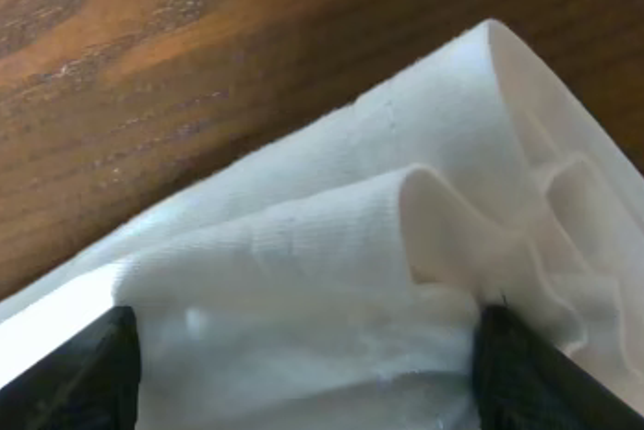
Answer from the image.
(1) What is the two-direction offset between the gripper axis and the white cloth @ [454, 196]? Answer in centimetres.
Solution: 2.1 cm right, then 2.6 cm up
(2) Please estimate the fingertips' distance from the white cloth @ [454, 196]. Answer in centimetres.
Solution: approximately 3.4 cm
